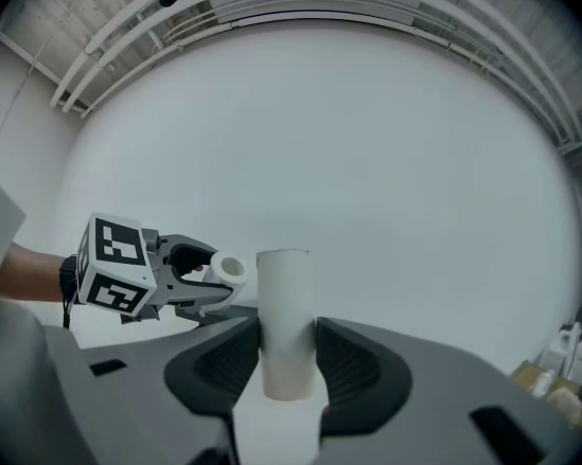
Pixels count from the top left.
Guess how far the tube located at x=285, y=320 is from the lens. Reply in plain English.
Answer: The estimated depth of the tube located at x=285, y=320 from the camera is 4.1 in.
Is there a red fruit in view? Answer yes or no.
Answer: No.
Find the depth of pixel x=246, y=166. Reply in plain English.
Answer: Pixel x=246, y=166 appears at a camera distance of 15.1 in.
How far away from the viewer does pixel x=411, y=166 sit? Reply in plain English.
Answer: The depth at pixel x=411, y=166 is 13.8 in.
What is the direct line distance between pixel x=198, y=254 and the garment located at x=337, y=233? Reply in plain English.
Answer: I don't see any garment in this image.
